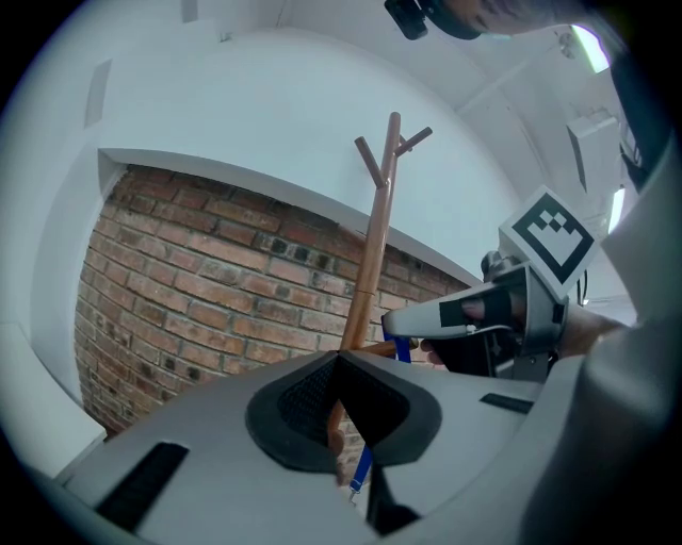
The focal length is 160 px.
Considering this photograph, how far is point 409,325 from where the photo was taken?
0.125m

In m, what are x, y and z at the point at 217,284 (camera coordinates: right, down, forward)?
(-0.298, 0.030, 0.346)

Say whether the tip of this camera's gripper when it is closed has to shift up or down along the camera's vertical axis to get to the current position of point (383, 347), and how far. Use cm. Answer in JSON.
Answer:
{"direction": "down", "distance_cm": 2.4}

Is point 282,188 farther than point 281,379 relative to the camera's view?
Yes

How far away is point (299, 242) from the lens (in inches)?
17.02

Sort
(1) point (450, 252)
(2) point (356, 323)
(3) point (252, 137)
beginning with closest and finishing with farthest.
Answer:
(2) point (356, 323), (3) point (252, 137), (1) point (450, 252)

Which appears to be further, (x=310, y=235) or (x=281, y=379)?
(x=310, y=235)

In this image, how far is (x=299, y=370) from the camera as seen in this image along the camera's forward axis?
7.6 cm

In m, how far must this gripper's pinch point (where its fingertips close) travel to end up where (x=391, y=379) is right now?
0.047

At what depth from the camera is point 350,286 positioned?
47.0 centimetres

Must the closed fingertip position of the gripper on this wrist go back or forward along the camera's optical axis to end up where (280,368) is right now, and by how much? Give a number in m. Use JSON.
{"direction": "back", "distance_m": 0.034}

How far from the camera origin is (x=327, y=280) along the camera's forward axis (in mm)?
448

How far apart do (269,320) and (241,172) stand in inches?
13.89

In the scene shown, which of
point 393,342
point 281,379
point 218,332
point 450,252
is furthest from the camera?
point 450,252

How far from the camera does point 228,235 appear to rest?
14.45 inches

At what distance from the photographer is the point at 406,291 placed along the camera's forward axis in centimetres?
53.9

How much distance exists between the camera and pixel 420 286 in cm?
56.6

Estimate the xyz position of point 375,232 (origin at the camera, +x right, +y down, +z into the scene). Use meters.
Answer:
(0.056, -0.060, 0.231)

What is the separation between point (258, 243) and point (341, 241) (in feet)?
0.771

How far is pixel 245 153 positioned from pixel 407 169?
1.460 ft

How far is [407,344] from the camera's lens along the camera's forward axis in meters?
0.146

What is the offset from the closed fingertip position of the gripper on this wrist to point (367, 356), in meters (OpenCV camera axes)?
(0.011, 0.001, -0.012)

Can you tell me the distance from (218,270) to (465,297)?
0.465 metres

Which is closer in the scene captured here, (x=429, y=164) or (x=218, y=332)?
(x=218, y=332)

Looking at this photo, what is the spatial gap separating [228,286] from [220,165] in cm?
28.3

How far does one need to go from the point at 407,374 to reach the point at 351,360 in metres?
0.036

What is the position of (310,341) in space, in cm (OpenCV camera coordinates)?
(-7.4, 18.5, 41.1)
